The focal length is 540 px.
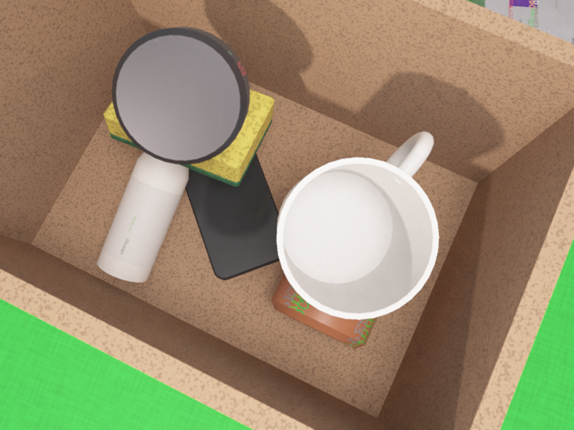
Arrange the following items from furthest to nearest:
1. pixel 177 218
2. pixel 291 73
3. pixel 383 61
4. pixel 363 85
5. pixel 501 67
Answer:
1. pixel 177 218
2. pixel 291 73
3. pixel 363 85
4. pixel 383 61
5. pixel 501 67

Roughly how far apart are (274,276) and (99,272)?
0.16 meters

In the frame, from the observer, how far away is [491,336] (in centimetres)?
28.9

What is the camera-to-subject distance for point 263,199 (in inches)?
19.65

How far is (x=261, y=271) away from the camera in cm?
49.4

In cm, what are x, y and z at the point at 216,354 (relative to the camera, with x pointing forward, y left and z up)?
(36.3, 4.8, -9.5)

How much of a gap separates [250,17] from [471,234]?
0.807 feet

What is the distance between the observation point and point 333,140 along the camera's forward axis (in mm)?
518

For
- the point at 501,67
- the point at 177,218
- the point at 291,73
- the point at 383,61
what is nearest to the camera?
the point at 501,67

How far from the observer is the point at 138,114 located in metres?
0.34

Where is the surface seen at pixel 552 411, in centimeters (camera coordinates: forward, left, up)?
(46.7, -23.1, -17.2)

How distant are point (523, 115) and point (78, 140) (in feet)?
1.25

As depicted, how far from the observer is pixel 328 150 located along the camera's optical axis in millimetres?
516

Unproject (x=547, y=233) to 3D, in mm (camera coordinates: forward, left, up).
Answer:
(278, -135, -9)

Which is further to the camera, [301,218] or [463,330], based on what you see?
[301,218]

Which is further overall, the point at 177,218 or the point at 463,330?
the point at 177,218

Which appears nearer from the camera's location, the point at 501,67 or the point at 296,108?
the point at 501,67

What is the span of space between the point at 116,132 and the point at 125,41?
5.20 inches

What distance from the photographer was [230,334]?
1.584ft

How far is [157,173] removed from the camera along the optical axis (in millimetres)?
440

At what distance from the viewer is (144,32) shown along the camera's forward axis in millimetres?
528

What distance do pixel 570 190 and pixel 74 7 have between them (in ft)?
1.21

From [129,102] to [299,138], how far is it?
21.6 cm
